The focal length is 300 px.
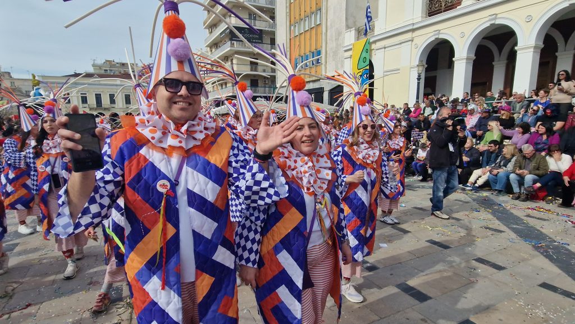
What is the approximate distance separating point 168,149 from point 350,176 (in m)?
1.99

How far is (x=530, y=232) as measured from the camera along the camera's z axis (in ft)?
16.5

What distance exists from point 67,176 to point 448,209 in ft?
22.8

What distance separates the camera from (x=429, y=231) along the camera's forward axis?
204 inches

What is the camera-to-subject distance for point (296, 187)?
202 centimetres

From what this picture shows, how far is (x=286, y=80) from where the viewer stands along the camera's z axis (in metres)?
2.73

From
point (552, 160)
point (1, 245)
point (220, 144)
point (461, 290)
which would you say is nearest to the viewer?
point (220, 144)

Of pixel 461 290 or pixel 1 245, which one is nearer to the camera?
pixel 461 290

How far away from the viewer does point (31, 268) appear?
13.7 ft

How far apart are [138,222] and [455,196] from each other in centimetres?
783

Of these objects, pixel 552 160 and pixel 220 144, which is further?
pixel 552 160

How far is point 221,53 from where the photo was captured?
36625mm

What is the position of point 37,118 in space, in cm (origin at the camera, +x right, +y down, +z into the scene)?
(-458, -79, 558)

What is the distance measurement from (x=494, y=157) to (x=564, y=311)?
6.67 metres

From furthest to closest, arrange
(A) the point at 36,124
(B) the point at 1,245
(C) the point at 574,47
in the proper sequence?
1. (C) the point at 574,47
2. (A) the point at 36,124
3. (B) the point at 1,245

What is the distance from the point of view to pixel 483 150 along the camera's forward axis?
29.4 feet

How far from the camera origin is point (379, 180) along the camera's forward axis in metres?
3.60

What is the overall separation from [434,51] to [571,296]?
18.7m

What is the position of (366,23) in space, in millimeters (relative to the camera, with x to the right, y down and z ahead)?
(4547, -7961, 17531)

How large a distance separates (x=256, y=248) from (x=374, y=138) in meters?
2.30

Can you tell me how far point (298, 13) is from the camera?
27484 millimetres

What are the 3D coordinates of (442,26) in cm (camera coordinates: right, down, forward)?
(755, -660, 1484)

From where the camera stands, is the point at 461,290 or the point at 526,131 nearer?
the point at 461,290
